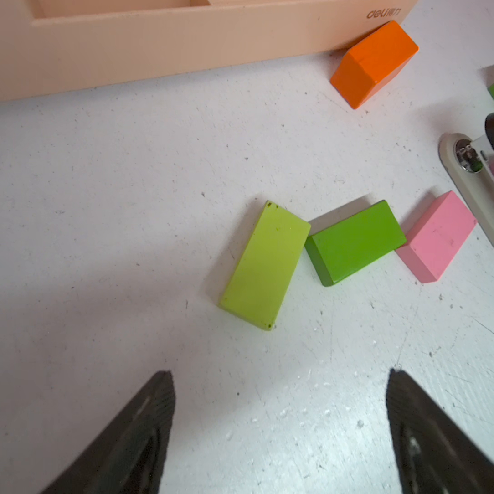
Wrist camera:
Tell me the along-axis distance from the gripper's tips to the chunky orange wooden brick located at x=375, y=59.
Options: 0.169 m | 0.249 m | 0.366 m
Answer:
0.169 m
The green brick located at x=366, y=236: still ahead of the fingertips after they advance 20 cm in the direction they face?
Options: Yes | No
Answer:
No
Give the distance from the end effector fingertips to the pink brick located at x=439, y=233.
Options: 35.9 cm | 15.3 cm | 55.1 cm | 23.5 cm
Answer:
15.3 cm
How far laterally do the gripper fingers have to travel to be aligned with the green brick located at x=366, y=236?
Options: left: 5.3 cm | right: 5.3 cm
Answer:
right: 5.3 cm
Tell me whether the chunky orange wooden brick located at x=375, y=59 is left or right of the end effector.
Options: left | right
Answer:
right
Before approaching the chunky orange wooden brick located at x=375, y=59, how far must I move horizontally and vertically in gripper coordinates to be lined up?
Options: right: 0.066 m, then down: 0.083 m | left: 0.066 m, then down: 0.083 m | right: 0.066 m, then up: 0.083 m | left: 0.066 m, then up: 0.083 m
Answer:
right: 0.066 m, then up: 0.083 m
